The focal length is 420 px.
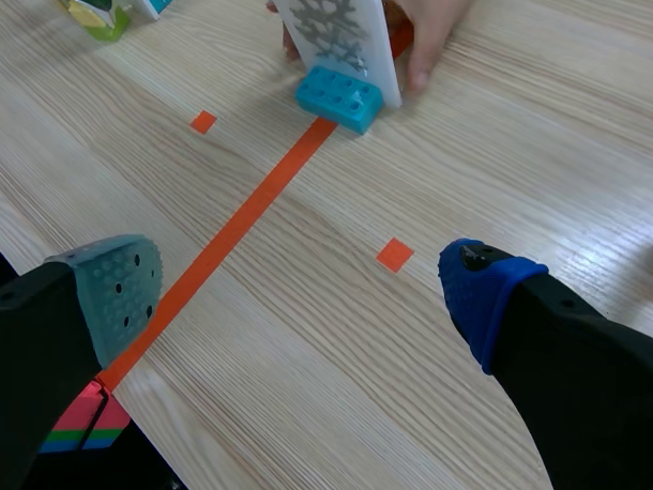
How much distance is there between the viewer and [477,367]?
0.256m

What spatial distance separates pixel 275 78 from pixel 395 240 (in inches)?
7.63

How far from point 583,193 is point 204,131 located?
1.017ft

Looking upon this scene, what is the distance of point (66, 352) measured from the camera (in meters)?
0.089

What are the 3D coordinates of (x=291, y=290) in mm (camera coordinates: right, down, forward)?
(-25, 33, 306)

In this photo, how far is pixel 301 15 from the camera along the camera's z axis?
0.962 feet

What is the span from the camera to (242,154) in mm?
360

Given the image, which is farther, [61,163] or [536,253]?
[61,163]

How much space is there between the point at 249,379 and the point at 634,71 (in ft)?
1.166

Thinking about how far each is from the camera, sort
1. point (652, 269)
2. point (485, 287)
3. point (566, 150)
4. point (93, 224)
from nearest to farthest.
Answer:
point (485, 287) < point (652, 269) < point (566, 150) < point (93, 224)

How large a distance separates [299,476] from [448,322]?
0.444 feet

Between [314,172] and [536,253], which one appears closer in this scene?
[536,253]

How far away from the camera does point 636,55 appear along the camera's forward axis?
0.299m

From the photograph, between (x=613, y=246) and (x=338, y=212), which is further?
(x=338, y=212)

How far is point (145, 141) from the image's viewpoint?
394mm

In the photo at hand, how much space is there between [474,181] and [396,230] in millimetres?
67

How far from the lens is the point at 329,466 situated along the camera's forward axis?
259 mm

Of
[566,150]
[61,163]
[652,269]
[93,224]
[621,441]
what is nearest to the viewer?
[621,441]

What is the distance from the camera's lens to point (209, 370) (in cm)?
30.1

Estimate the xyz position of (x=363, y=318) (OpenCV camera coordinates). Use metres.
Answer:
(0.025, 0.050, 0.286)

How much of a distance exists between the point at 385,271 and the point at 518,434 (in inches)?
5.04

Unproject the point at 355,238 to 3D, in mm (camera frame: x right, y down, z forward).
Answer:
(22, -5, 307)

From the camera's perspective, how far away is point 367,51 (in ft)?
0.948
